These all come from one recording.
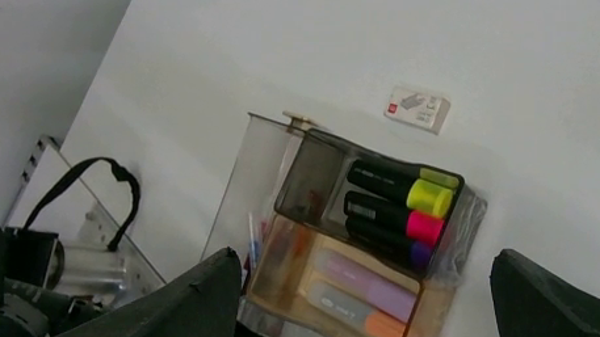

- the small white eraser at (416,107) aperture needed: 3 centimetres.
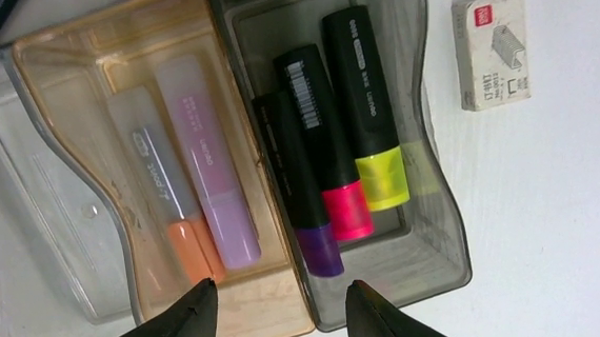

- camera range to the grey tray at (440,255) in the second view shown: 22 centimetres.
